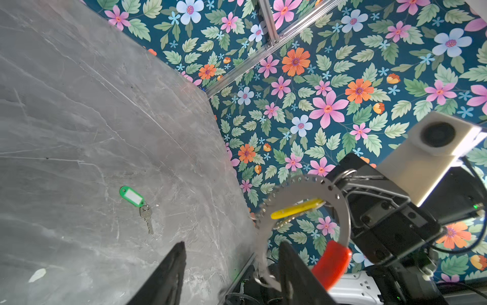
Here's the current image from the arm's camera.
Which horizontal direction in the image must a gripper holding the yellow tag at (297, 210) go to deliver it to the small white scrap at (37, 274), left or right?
left
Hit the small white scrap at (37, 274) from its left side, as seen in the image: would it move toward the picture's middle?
yes
